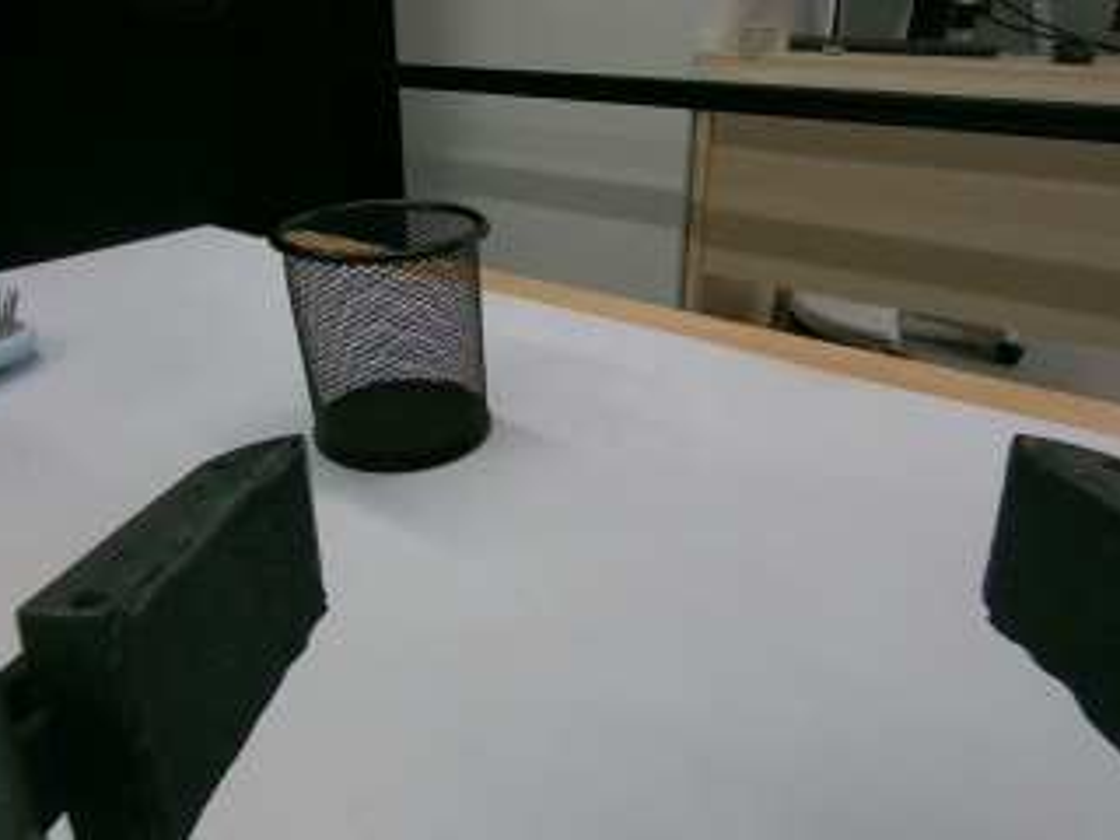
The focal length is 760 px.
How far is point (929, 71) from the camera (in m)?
1.22
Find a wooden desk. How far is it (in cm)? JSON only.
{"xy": [1002, 194], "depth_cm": 123.7}
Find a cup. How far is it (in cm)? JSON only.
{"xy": [390, 334], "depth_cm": 29.9}
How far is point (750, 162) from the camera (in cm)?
143.8
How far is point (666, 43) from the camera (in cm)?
140.3
